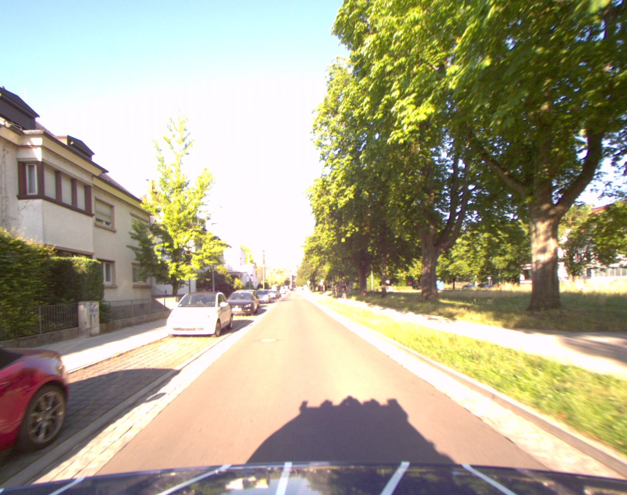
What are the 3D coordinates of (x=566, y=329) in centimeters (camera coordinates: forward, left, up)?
(972, -681, -229)

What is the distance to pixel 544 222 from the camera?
1225cm

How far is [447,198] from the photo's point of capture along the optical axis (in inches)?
1047

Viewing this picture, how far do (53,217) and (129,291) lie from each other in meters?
8.23

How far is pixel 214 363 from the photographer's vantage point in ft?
24.7

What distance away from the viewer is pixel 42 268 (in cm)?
982

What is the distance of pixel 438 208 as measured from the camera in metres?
26.0

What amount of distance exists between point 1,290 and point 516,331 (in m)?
13.8

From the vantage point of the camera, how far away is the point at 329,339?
413 inches

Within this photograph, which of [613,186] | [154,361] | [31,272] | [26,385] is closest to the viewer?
[26,385]

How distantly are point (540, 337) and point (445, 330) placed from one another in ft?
8.41

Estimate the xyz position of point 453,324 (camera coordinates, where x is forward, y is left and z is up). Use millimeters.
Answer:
(12465, -4947, -2809)

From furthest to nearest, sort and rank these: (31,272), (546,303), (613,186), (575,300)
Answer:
(575,300) → (613,186) → (546,303) → (31,272)

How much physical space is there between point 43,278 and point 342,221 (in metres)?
22.1

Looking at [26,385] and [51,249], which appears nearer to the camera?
[26,385]

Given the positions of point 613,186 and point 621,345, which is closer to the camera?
point 621,345

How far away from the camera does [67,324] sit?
33.0 feet

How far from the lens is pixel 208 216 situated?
21.8 metres

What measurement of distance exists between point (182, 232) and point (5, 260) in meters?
12.9

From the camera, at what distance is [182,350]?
9172 mm

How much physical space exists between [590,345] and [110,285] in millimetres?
19889

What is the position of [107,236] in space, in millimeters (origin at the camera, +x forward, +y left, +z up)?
(17714, 10939, 527)

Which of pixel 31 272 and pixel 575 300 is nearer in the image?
pixel 31 272
